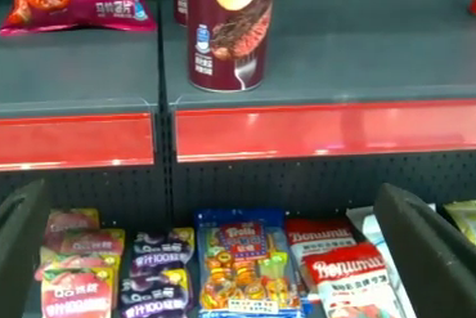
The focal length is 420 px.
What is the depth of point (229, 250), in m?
0.710
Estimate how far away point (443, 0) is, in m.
0.515
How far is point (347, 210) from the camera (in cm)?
81.2
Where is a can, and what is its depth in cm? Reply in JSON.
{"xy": [228, 0], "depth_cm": 29.5}
